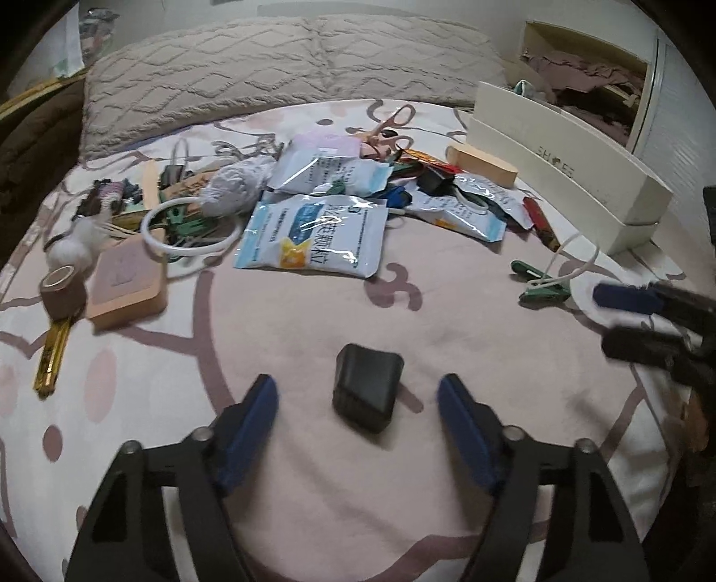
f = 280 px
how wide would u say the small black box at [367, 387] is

Approximately 2.5 centimetres.

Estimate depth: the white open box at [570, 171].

The depth is 22.7 centimetres.

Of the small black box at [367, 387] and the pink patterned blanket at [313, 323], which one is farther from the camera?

The pink patterned blanket, by depth.

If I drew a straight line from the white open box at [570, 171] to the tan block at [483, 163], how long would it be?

About 12.0 centimetres apart.

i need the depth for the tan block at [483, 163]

The depth is 26.5 centimetres.

